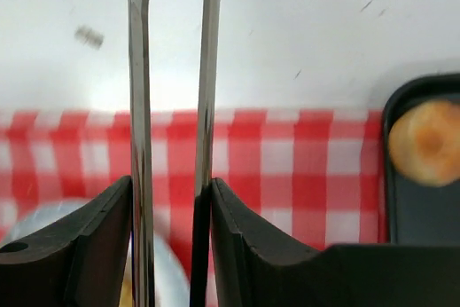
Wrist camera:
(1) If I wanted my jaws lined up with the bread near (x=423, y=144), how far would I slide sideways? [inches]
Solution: 7.1 inches to the right
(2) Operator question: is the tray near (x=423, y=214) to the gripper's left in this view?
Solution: No
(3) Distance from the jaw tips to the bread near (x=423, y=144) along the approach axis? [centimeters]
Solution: 8.1 centimeters
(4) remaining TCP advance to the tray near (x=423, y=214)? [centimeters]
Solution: 5.9 centimeters
